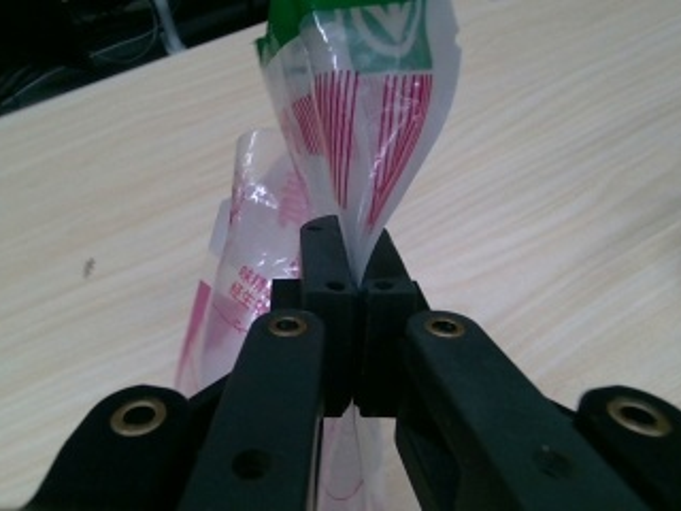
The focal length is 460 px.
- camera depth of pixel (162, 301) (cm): 27.0
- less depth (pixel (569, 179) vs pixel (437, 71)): pixel (437, 71)
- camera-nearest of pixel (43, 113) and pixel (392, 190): pixel (392, 190)
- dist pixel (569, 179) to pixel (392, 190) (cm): 25.9
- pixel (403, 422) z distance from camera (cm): 8.1
